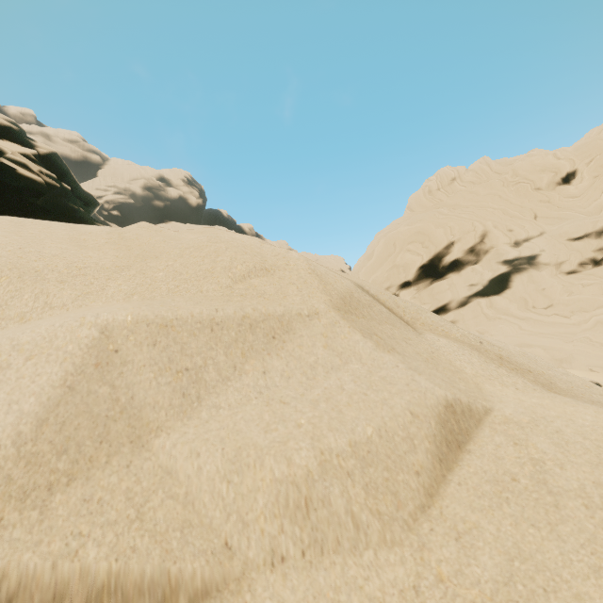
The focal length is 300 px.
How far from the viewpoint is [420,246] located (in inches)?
1264

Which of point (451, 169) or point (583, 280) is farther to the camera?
point (451, 169)

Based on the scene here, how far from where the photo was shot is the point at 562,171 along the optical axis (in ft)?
120

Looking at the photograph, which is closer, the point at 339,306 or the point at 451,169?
the point at 339,306

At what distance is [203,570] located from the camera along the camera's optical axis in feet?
1.24

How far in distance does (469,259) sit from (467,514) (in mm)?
35873

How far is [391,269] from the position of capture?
33375mm

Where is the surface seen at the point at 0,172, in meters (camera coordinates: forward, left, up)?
(9.24, 9.23, 3.94)

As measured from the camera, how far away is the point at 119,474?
430mm

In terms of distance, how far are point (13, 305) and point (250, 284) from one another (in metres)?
0.62

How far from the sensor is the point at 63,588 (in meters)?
0.33

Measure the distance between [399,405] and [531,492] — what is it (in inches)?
8.7

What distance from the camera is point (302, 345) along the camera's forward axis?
0.71 meters

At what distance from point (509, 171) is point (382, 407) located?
2005 inches

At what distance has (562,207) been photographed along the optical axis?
3478 cm

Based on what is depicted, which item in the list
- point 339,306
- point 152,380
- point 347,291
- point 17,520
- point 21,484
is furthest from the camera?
point 347,291

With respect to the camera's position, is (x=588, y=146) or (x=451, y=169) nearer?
(x=588, y=146)

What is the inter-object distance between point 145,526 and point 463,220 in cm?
3724

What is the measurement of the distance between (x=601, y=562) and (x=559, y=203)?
4769cm

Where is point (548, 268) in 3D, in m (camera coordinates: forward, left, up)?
(29.66, -24.33, 3.20)

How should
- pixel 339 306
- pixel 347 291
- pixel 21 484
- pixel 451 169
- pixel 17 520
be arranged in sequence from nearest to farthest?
1. pixel 17 520
2. pixel 21 484
3. pixel 339 306
4. pixel 347 291
5. pixel 451 169

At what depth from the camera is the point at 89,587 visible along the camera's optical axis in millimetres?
340

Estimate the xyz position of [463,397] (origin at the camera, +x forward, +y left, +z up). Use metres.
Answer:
(0.65, -0.35, -0.21)
